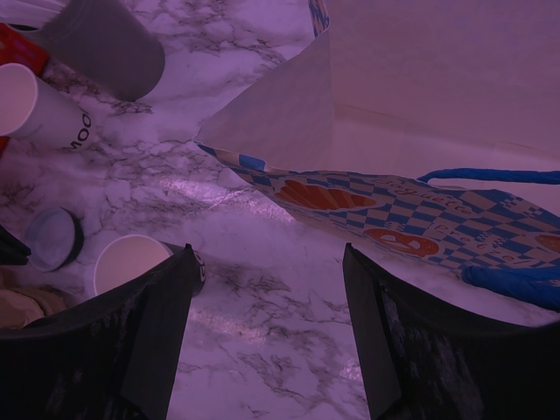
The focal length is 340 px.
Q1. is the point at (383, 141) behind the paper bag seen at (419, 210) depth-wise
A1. Yes.

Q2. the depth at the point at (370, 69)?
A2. Somewhere near 301 millimetres.

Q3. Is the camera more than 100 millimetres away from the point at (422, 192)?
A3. Yes.

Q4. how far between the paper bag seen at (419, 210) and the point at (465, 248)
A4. Looks like 50 millimetres.

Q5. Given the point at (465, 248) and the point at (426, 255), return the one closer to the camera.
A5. The point at (465, 248) is closer to the camera.

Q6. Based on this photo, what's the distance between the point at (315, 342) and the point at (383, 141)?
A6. Estimated: 248 millimetres.

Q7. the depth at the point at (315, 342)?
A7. Approximately 393 millimetres.

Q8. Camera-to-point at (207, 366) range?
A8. It's about 416 millimetres away.

